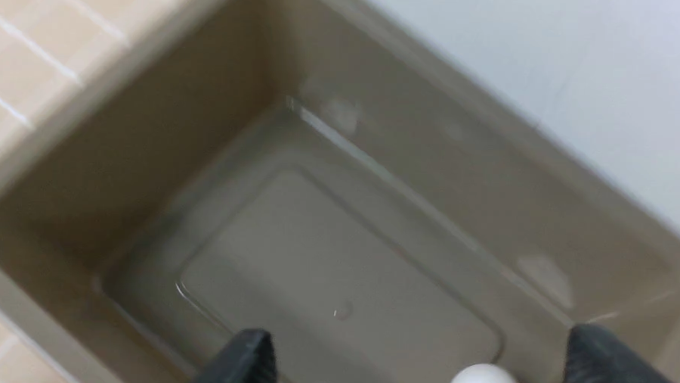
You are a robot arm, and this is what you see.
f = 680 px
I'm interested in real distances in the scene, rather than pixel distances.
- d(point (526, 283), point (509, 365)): 49 mm.
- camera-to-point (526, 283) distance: 392 mm.
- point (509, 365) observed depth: 375 mm.
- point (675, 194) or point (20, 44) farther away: Point (20, 44).
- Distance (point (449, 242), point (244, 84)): 151 mm.
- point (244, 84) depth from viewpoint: 405 mm.
